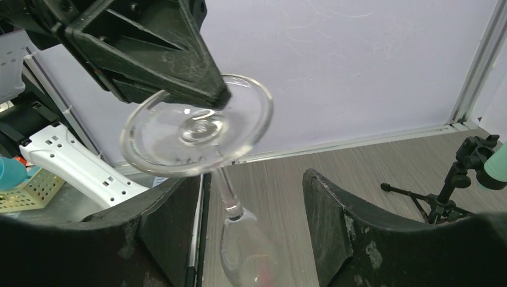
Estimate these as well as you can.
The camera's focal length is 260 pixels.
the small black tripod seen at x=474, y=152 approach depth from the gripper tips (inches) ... 4.8
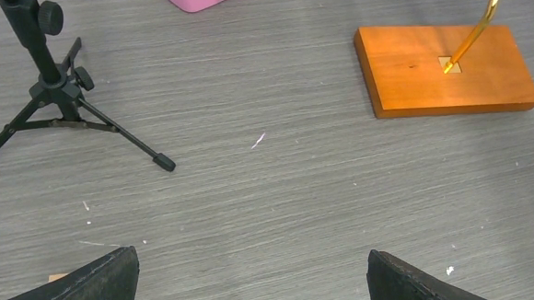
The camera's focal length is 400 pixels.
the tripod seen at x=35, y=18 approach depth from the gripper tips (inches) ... 7.8
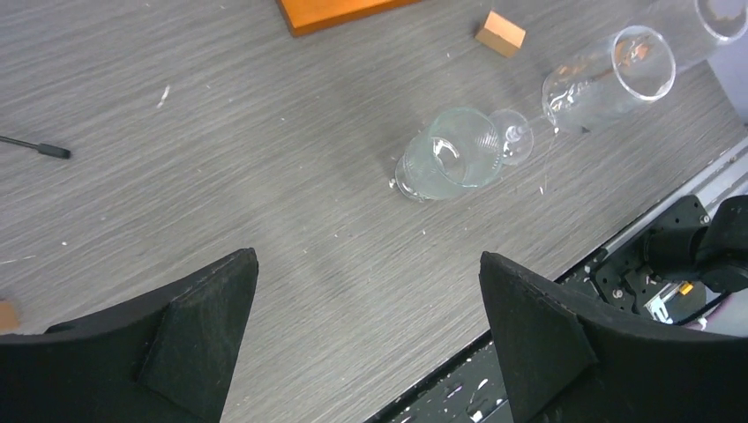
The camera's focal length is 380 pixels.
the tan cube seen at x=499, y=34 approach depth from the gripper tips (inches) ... 14.0
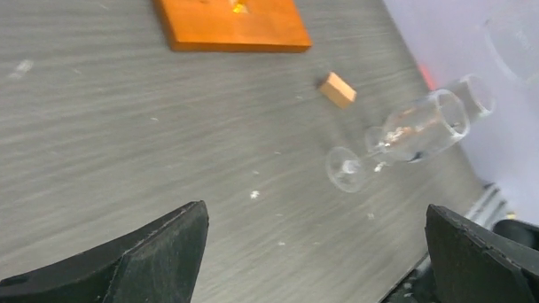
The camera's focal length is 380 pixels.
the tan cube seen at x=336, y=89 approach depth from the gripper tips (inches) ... 14.0
